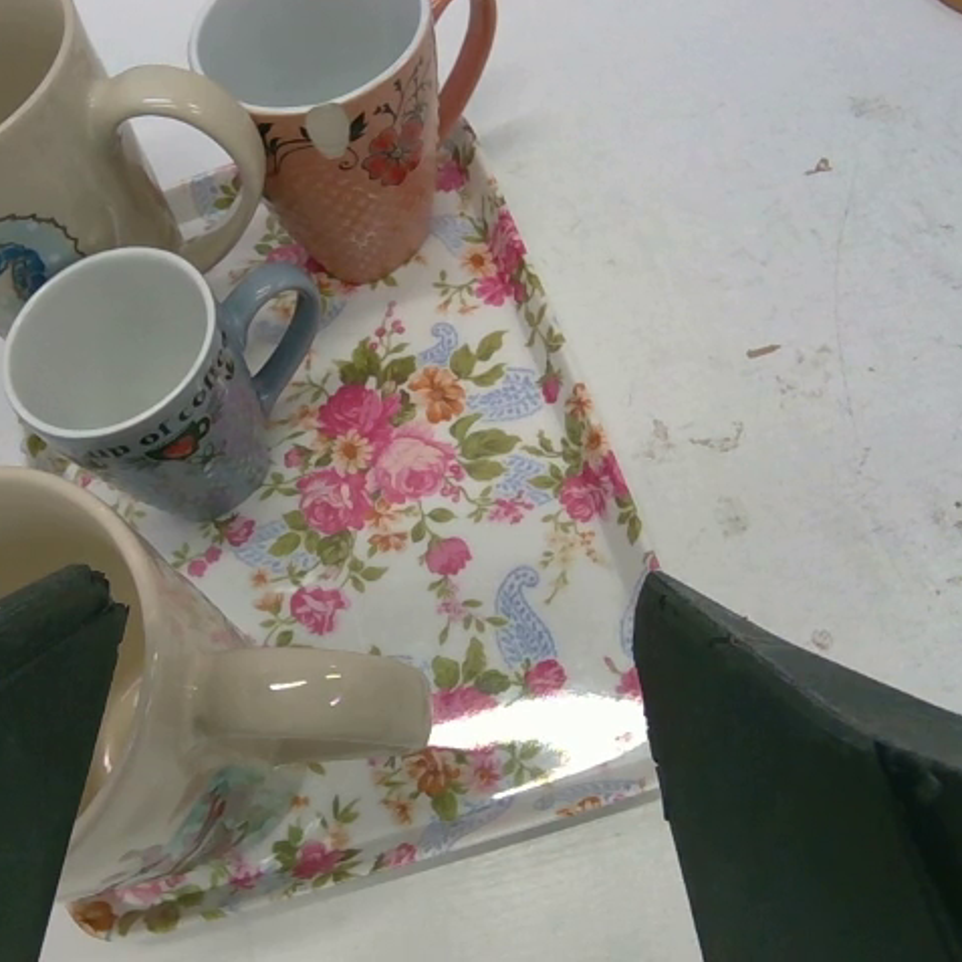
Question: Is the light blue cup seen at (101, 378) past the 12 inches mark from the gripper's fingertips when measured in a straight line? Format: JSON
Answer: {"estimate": false}

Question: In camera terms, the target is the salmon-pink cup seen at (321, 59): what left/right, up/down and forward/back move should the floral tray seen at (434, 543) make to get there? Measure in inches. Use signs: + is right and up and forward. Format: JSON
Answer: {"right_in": -1.6, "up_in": 7.0, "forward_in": 0.2}

